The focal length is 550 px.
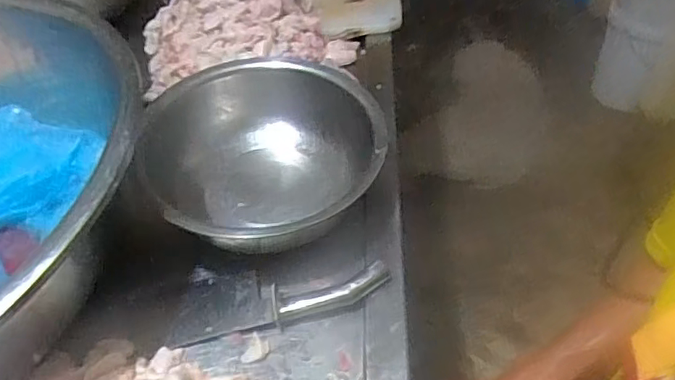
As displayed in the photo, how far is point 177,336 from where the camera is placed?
2.139ft

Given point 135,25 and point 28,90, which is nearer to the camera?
point 28,90

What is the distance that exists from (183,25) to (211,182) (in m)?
0.37

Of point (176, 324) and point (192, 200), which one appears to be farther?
point (192, 200)

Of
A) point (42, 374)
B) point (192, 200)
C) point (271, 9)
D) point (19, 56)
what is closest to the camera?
point (42, 374)

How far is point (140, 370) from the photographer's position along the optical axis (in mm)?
613

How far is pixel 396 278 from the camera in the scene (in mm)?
678

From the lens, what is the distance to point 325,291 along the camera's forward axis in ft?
2.24

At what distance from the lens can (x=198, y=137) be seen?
0.85m

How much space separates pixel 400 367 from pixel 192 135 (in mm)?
472

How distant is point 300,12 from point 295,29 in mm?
72

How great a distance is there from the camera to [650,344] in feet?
0.92

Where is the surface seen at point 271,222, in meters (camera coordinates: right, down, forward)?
(-0.097, 0.049, 0.805)

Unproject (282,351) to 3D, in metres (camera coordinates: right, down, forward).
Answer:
(-0.066, 0.195, 0.658)

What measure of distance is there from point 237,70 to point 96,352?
1.465 feet

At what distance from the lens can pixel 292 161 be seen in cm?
87.9

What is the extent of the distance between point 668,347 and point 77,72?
2.849 feet

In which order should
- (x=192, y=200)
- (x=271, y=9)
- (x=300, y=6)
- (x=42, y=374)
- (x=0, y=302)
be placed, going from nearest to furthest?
(x=0, y=302), (x=42, y=374), (x=192, y=200), (x=271, y=9), (x=300, y=6)

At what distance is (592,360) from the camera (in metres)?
0.44

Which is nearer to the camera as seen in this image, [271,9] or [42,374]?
[42,374]

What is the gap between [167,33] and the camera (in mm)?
1052

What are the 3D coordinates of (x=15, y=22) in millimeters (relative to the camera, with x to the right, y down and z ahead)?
(-477, -248, 808)

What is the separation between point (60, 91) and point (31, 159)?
0.20 meters
